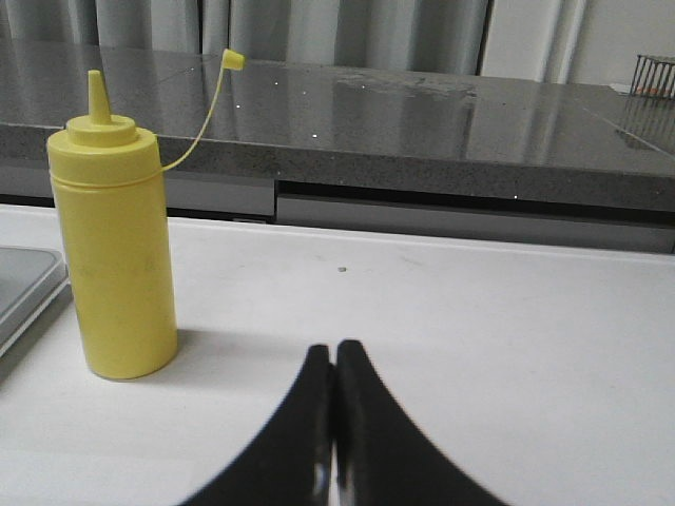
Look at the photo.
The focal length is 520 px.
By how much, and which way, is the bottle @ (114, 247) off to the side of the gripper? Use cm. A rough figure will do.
14 cm to the left
